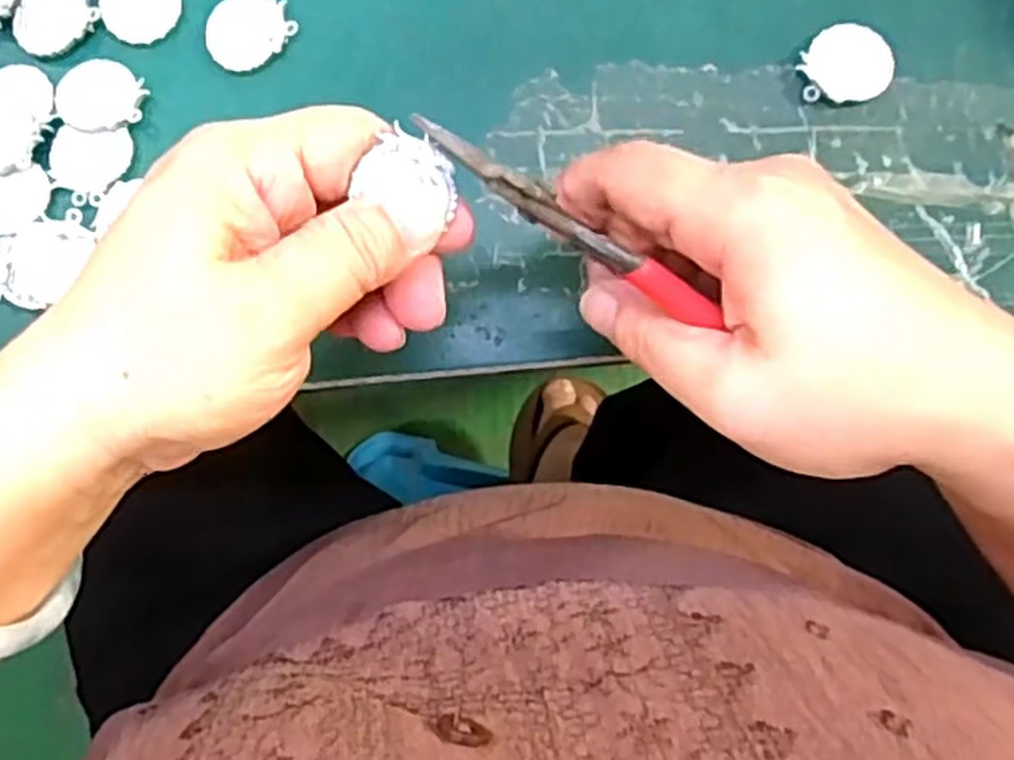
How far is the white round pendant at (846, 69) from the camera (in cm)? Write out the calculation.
Edges: (795, 66), (895, 66)
True size ≈ 3.4 cm
Size in pixels = 895 - 795 = 100 px
Focal length ≈ 870 px
Distance = focal length · true size / size in pixels = 870 · 3.4 / 100 = 29.6 cm
